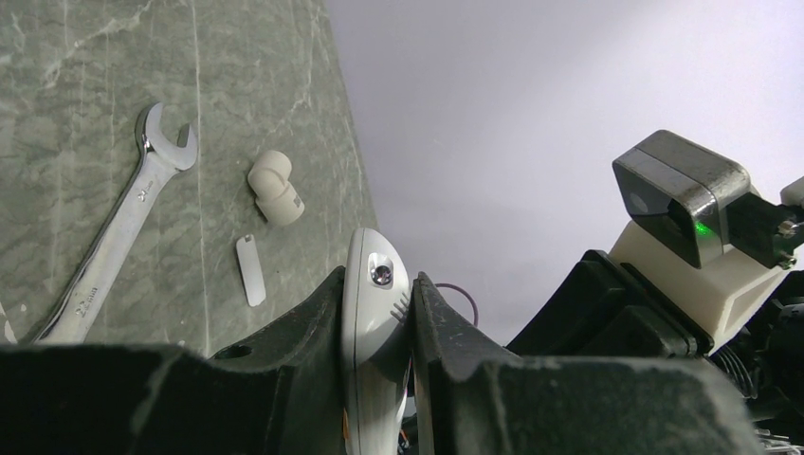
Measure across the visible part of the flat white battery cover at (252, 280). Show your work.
Physical span ≈ 6.0 cm
Endpoints: (243, 237), (258, 304)
Span in pixels = √((258 - 243)² + (304 - 237)²) = 69 px
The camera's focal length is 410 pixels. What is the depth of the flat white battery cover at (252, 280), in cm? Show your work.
Depth = focal length × physical span / span in pixels = 410 × 6.0 / 69 = 35.7 cm
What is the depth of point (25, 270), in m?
0.192
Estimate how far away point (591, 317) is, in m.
0.171
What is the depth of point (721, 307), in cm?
14.7
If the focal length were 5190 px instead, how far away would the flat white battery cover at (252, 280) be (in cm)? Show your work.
Depth = focal length × physical span / span in pixels = 5190 × 6.0 / 69 = 451.3 cm
